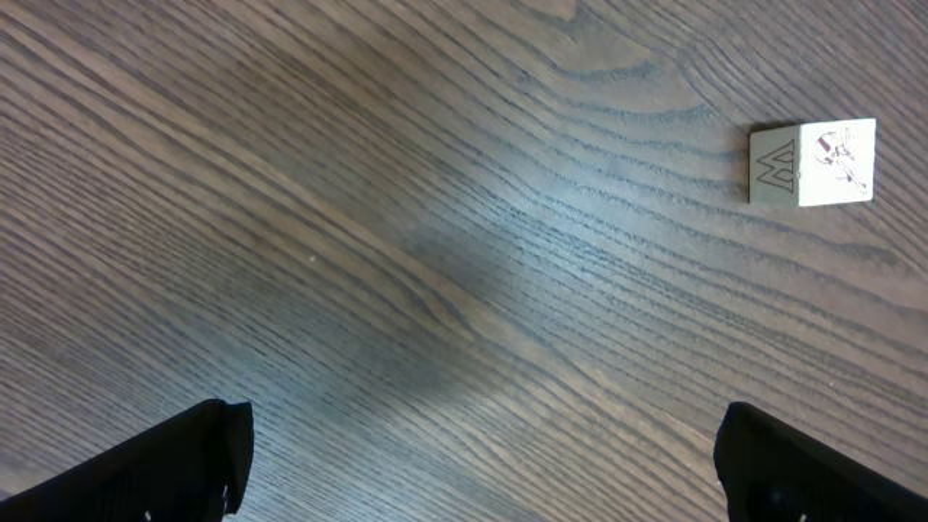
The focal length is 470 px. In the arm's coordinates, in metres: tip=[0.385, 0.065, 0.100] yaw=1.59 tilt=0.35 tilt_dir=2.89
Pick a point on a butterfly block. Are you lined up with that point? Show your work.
Butterfly block: pixel (814, 157)
Where the gripper would land: (439, 310)
Gap right in the picture: about 0.139 m
Gap up in the picture: about 0.063 m
Picture right, in the arm's axes = (cos(yaw), sin(yaw)) = (cos(1.59), sin(1.59)) = (-0.019, 1.000)
Picture up, in the arm's axes = (-sin(yaw), cos(yaw)) = (-1.000, -0.019)
Move = gap right * picture right + gap up * picture up = 0.139 * (-0.019, 1.000) + 0.063 * (-1.000, -0.019) = (-0.066, 0.138) m
Goal = tip + move = (0.385, 0.065) + (-0.066, 0.138) = (0.319, 0.203) m
Length of the move = sqrt((-0.066)^2 + 0.138^2) = 0.153 m
Lined up (within 0.02 m)? 0.153 >= 0.02, so no
